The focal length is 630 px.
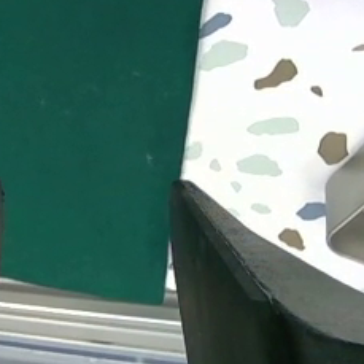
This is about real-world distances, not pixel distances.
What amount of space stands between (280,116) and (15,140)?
124 mm

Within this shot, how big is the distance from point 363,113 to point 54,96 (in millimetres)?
127

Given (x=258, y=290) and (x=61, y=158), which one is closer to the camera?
(x=258, y=290)

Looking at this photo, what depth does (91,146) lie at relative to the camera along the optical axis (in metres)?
0.291

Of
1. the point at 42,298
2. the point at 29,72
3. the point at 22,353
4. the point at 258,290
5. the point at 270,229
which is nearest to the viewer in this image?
the point at 258,290

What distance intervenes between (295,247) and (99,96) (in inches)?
5.40

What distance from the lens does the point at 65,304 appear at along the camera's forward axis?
0.430m

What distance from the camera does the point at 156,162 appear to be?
294mm

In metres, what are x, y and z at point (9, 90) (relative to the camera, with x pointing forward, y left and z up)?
(0.267, 0.076, 0.040)

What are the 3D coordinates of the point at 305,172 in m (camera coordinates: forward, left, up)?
(0.291, -0.054, 0.005)

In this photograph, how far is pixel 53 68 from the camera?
0.254m

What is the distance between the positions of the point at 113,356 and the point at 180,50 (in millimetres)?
305

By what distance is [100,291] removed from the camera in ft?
1.304

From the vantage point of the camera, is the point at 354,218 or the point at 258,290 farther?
the point at 354,218

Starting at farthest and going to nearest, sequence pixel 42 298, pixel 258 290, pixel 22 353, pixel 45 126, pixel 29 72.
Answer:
pixel 22 353
pixel 42 298
pixel 45 126
pixel 29 72
pixel 258 290

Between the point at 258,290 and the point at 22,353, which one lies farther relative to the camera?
the point at 22,353

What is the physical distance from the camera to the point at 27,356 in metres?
0.505

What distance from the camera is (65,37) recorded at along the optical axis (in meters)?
0.240

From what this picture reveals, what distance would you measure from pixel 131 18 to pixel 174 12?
16 mm

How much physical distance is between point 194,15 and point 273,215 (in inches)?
5.00

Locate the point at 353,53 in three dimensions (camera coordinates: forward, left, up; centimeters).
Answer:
(23.5, -6.2, 4.7)

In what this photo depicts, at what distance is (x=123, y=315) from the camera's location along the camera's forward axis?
1.405 feet

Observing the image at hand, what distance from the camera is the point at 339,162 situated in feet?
0.928
